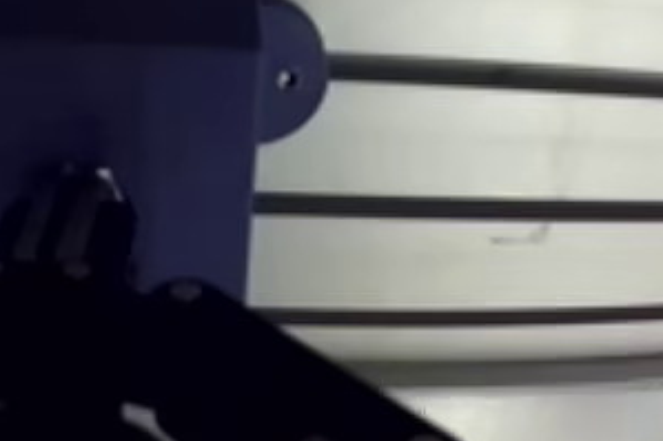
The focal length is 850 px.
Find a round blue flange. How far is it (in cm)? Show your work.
Pixel: (296, 69)
Edges: (292, 132), (294, 6)
Apparent size = √((294 − 292)² + (132 − 6)²) = 126 px
Actual size ≈ 3.6 cm
Distance = focal length × actual size ÷ apparent size = 850 × 3.6 ÷ 126 = 24.3 cm
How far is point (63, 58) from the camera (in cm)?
16.9
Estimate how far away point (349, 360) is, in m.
0.312
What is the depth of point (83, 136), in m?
0.177
